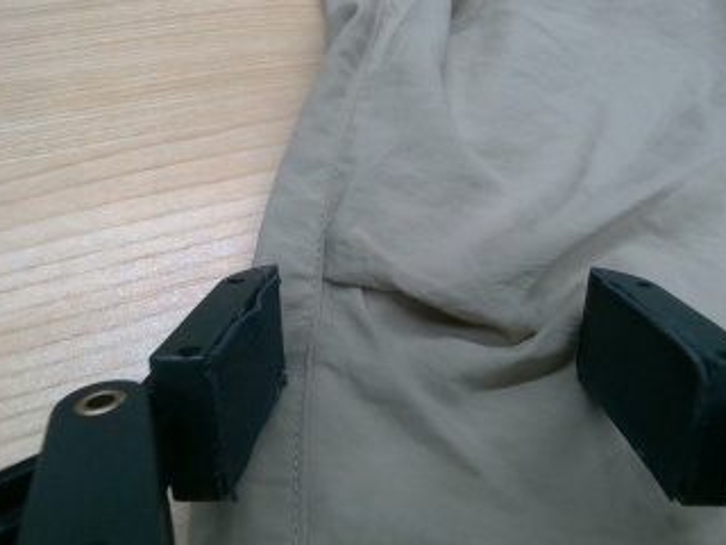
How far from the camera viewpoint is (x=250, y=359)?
0.258 feet

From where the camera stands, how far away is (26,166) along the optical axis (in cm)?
14.1

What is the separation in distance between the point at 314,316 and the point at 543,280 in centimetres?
4.8

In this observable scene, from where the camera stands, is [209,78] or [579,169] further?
[209,78]

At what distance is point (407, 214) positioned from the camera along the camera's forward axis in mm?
111

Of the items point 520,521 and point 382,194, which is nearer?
point 520,521

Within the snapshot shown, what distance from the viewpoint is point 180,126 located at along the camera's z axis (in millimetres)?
146

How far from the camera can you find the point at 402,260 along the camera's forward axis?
3.99 inches

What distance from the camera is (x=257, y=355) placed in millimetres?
81

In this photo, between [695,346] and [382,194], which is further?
[382,194]

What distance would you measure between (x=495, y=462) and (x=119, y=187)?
4.59 inches

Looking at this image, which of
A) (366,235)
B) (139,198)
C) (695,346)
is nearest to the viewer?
(695,346)

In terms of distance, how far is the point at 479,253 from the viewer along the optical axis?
10.2cm

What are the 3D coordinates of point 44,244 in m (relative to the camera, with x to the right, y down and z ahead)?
(-0.080, -0.007, 0.127)

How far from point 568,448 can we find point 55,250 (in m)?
0.126

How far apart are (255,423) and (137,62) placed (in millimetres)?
134

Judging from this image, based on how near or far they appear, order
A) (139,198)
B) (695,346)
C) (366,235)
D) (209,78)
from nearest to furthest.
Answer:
(695,346) → (366,235) → (139,198) → (209,78)

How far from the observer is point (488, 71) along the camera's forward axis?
0.481ft

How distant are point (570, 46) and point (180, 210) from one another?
0.130 meters

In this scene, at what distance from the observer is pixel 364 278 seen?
0.330 ft

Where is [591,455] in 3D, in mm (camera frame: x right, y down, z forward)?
(41, 33, 86)

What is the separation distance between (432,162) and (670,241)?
59mm

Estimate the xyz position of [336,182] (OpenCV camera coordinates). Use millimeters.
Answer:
(-6, -21, 118)
